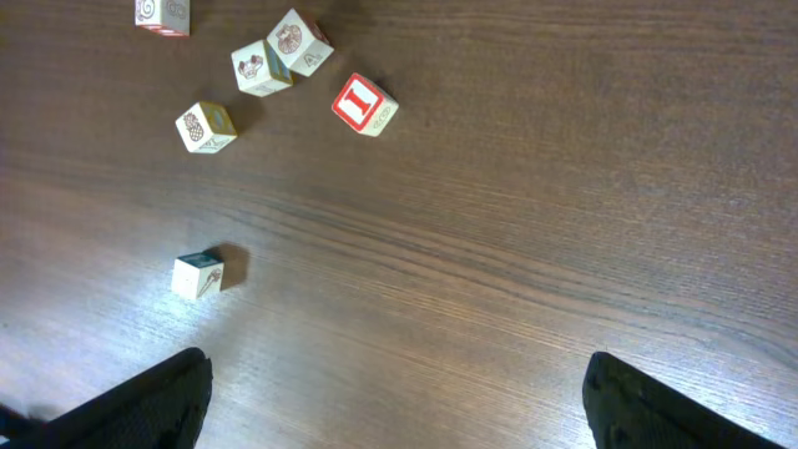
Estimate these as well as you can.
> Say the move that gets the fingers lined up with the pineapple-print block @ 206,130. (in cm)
left 15.5 and up 0.4
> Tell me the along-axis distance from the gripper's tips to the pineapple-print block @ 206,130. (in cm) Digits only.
25.5
